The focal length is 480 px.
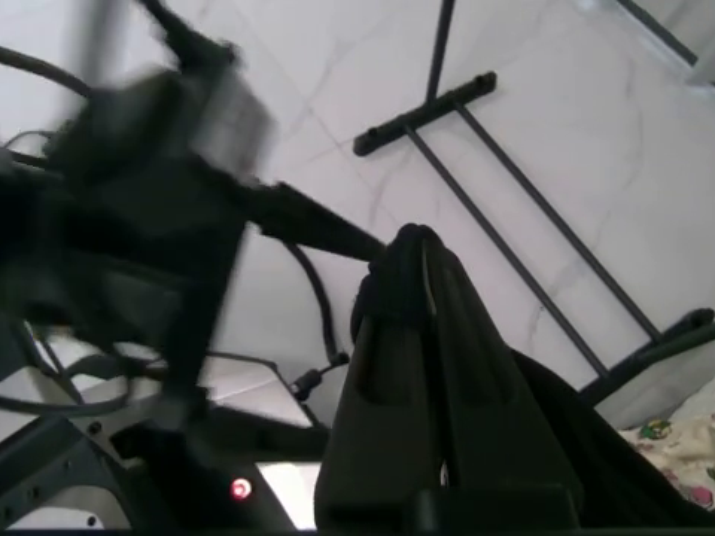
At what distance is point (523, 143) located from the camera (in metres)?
1.148

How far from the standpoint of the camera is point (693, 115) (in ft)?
3.845

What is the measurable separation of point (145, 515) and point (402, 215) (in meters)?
0.771

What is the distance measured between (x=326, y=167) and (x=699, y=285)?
0.860m

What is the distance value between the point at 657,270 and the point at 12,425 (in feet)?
3.715

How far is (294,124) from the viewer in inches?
46.06

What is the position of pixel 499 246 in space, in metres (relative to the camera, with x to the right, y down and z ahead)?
(0.309, -0.046, 1.039)

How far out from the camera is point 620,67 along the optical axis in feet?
4.041

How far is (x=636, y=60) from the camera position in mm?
1239

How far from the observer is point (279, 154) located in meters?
1.134

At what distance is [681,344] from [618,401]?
198 mm

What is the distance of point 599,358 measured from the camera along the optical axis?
0.951m

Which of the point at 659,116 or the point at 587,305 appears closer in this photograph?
the point at 587,305

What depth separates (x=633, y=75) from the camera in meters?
1.220

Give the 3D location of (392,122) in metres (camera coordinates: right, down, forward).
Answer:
(0.082, -0.335, 1.115)

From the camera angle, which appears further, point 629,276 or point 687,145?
point 687,145

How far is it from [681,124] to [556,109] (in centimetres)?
31.3

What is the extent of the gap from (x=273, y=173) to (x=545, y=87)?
721mm

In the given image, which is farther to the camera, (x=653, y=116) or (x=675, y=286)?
(x=653, y=116)

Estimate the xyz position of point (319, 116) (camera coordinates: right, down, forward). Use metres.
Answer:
(-0.091, -0.366, 1.178)

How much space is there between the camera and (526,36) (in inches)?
50.13
